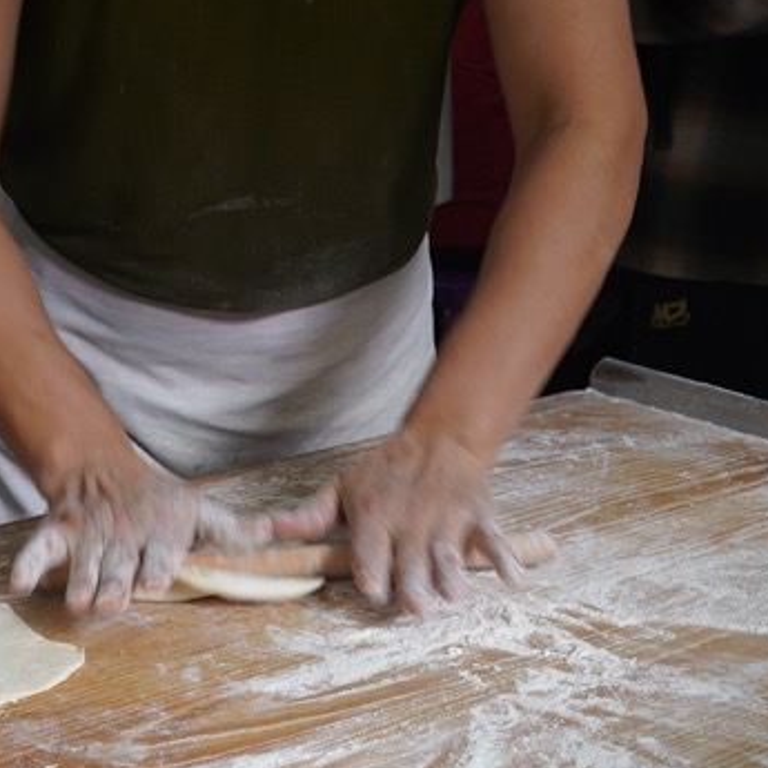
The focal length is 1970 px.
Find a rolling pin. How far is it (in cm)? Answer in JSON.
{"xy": [343, 559], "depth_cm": 130.9}
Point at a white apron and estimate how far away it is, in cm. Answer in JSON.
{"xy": [217, 375], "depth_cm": 159.1}
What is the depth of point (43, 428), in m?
1.352
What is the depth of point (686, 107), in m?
2.324
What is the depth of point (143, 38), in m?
1.449
